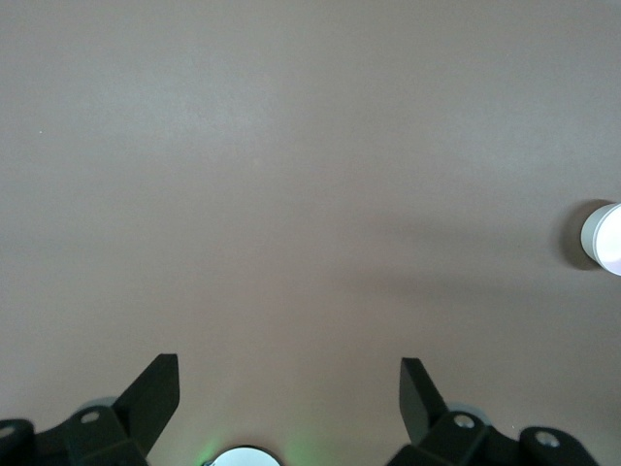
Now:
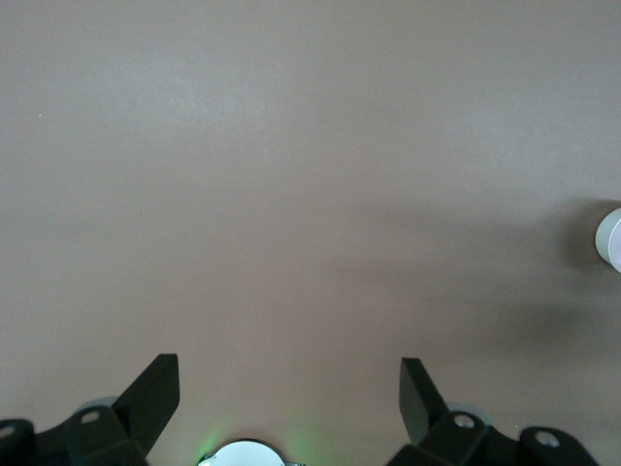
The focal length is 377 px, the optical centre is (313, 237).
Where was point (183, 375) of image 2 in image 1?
[182, 382]
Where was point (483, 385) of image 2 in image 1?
[478, 386]
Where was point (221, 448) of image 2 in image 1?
[220, 455]
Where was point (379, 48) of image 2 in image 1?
[363, 59]
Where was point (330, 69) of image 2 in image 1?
[316, 80]
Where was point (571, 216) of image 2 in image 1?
[556, 215]
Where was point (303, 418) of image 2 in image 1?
[300, 423]
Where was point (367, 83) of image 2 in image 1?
[352, 92]
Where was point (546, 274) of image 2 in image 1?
[535, 273]
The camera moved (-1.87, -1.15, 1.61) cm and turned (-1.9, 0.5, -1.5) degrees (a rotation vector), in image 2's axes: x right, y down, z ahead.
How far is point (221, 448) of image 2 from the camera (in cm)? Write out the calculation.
Match in image 1: (220, 455)
Lens distortion: small
Without the rotation = (220, 455) rotated by (1.9, -0.5, 1.5) degrees = (213, 437)
Parallax in y = 437 - 448 = -11 px
Pixels from centre = 437 - 237 = 200 px
Depth = (focal length · move down - pixels from centre · move ahead) / parallax = (377 · (-1.15) - 200 · 1.61) / (-11) = (-433.55 - 322) / (-11) = -755.55 / (-11) = 68.7 cm
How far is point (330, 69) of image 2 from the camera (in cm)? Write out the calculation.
Match in image 1: (316, 80)
Lens distortion: small
Without the rotation = (316, 80) rotated by (1.9, -0.5, 1.5) degrees = (317, 65)
Parallax in x = 317 - 330 = -13 px
Pixels from centre = 317 - 313 = 4 px
Depth = (focal length · move right - pixels from centre · move ahead) / parallax = (377 · (-1.87) - 4 · 1.61) / (-13) = (-704.99 - 6.44) / (-13) = -711.43 / (-13) = 54.7 cm
